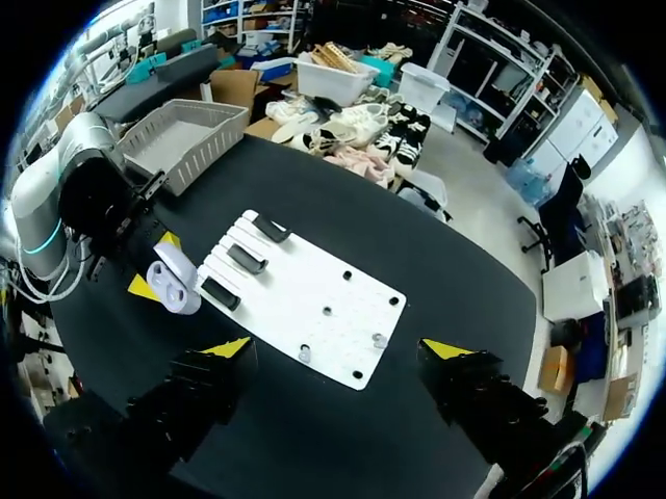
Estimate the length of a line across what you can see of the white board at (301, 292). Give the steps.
Real size ≈ 16.0 cm
Opposite edges: (271, 346), (325, 250)
Apparent size = sqrt((325 - 271)^2 + (346 - 250)^2) = 110 px
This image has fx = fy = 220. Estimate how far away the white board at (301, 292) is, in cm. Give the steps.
Depth = focal length * real size / apparent size = 220 * 16.0 / 110 = 32.0 cm
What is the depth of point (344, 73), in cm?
76.9
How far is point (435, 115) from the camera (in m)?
1.067
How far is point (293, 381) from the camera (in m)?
0.261
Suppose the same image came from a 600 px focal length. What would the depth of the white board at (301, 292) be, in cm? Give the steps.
Depth = focal length * real size / apparent size = 600 * 16.0 / 110 = 87.3 cm
